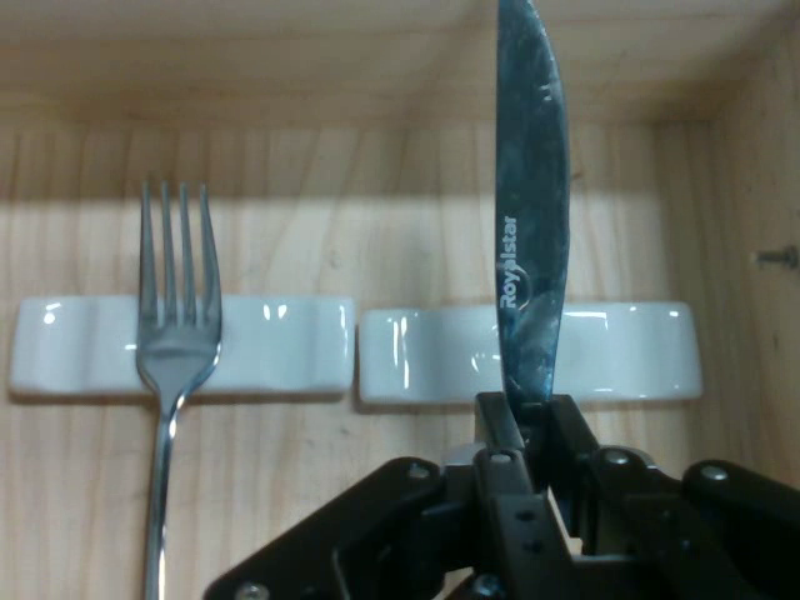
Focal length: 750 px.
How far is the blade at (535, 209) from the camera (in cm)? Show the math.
Real size ≈ 1.6 cm
Endpoints: (496, 209), (568, 210)
Apparent size = sqrt((568 - 496)^2 + (210 - 209)^2) = 72 px
Distance from the camera = focal length * real size / apparent size = 750 * 1.6 / 72 = 16.7 cm
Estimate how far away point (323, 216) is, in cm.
28.3
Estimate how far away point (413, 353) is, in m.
0.26
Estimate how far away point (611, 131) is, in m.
0.29
